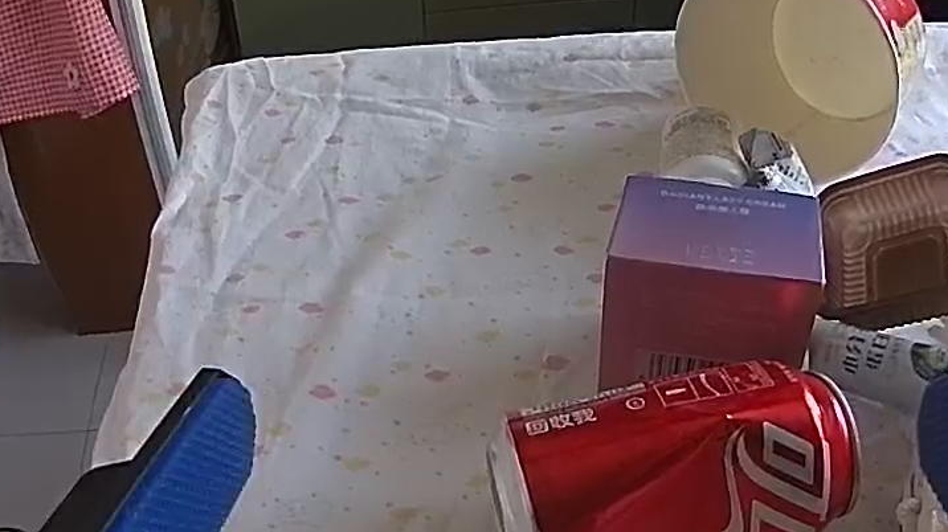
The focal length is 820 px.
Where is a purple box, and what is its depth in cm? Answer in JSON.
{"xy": [710, 273], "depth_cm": 28.0}
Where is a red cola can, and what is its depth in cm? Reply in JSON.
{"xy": [702, 475], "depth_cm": 22.9}
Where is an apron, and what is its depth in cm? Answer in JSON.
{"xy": [3, 33], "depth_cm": 86.5}
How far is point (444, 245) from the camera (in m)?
0.408
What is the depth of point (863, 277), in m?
0.309
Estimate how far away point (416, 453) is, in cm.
30.0
